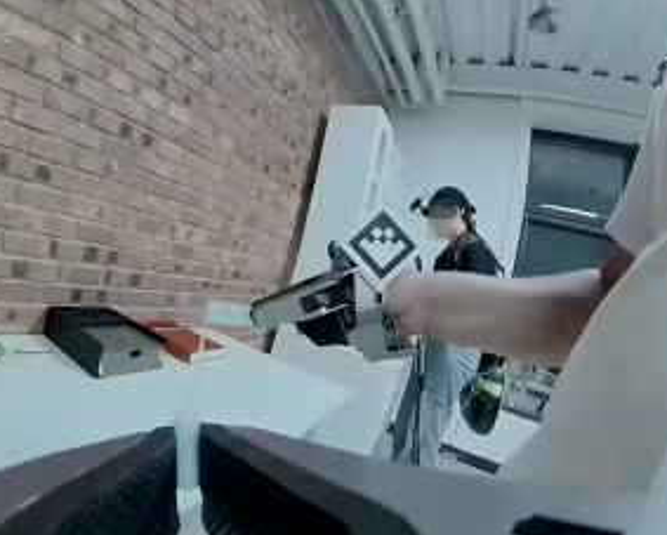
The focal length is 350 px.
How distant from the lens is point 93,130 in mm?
684

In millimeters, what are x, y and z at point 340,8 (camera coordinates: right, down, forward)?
(151, -1475, 1863)

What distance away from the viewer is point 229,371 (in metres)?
0.954

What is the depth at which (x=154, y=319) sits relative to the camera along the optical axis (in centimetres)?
104.3

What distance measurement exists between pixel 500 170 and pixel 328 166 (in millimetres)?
1666

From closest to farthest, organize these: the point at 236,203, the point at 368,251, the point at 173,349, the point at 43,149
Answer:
the point at 368,251 < the point at 43,149 < the point at 173,349 < the point at 236,203

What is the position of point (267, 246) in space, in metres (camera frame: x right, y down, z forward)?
(-0.292, -0.096, 1.620)

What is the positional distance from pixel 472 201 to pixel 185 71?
2.424 m

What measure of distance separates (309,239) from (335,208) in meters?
0.194

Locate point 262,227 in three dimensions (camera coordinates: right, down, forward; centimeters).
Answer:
(-29.9, -17.5, 154.6)

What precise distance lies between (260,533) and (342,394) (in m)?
1.073

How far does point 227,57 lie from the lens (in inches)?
42.89

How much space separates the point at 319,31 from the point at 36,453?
2037 millimetres

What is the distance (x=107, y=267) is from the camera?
0.823 m

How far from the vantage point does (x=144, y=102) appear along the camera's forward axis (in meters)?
0.812

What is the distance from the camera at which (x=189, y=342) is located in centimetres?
95.9

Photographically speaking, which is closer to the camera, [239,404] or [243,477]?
[243,477]

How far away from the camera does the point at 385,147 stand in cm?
192.8

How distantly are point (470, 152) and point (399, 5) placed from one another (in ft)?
4.261

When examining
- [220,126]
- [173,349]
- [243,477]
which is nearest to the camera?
[243,477]

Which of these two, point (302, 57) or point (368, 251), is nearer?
point (368, 251)

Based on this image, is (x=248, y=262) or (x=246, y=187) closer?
(x=246, y=187)

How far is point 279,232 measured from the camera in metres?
1.691
